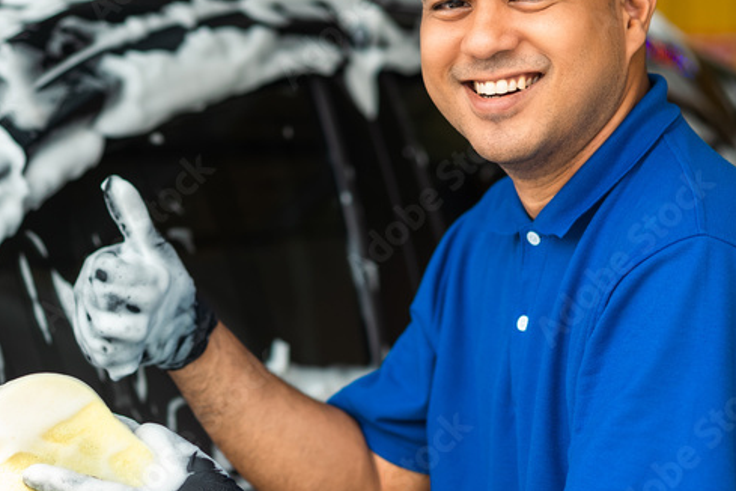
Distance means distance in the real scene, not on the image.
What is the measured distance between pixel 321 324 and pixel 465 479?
0.35 meters

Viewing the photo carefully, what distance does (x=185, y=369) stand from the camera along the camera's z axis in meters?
1.46

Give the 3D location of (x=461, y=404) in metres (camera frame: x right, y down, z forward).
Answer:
(0.10, 0.17, 1.49)

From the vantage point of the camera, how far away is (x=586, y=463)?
115 cm

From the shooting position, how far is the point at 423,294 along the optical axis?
155 centimetres

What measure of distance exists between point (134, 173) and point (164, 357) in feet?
0.77

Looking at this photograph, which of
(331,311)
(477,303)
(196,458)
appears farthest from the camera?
(331,311)

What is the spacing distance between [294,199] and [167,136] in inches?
9.5

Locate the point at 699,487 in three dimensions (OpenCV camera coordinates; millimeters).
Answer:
(264, 194, 1107)

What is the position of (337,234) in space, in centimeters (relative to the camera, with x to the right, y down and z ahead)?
(-4, -2, 180)

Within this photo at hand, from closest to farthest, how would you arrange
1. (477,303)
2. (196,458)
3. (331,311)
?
(196,458) < (477,303) < (331,311)

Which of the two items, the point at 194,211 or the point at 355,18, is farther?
the point at 355,18

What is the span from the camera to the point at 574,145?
1.35 meters

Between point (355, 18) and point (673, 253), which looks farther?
point (355, 18)

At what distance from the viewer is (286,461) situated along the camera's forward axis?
1.50 metres

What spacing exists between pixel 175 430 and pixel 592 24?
0.64 metres

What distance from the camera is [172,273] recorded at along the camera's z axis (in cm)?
137

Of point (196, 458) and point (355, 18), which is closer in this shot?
point (196, 458)

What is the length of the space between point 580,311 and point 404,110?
0.76 metres

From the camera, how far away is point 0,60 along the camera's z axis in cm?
143

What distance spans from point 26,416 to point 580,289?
1.71 ft

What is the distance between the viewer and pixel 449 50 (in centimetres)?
136

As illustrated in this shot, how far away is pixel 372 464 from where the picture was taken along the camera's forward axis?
5.15 ft
